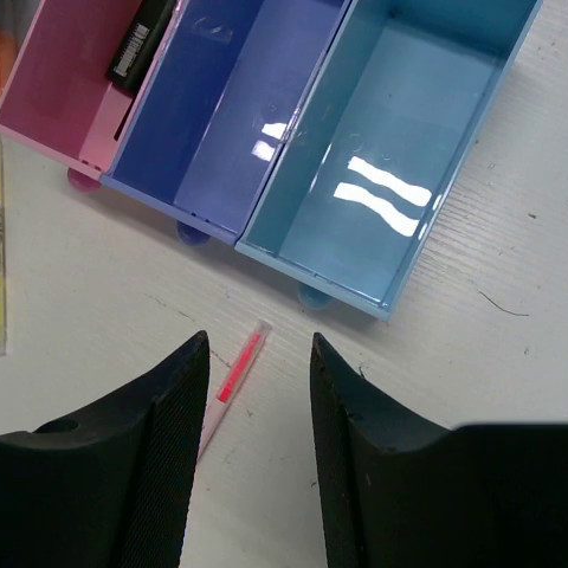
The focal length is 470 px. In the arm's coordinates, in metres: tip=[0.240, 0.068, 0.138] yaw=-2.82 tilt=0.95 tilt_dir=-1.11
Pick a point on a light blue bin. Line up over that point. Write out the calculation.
Light blue bin: pixel (413, 71)
Where the gripper would land: (307, 330)
Offset right in the picture ~ 0.061 m
Offset up in the picture ~ 0.148 m
Picture right, in the arm's axes = (cos(yaw), sin(yaw)) = (cos(-2.82), sin(-2.82)) = (-0.949, -0.316)
Picture up, in the arm's axes = (-sin(yaw), cos(yaw)) = (0.316, -0.949)
Move = offset right * picture right + offset up * picture up = 0.061 * (-0.949, -0.316) + 0.148 * (0.316, -0.949) = (-0.011, -0.160) m
Target = tip + move = (0.240, 0.068) + (-0.011, -0.160) = (0.229, -0.092) m
Distance to move = sqrt((-0.011)**2 + (-0.160)**2) = 0.160 m
Lined up to begin with (within 0.02 m)? 0.160 >= 0.02, so no
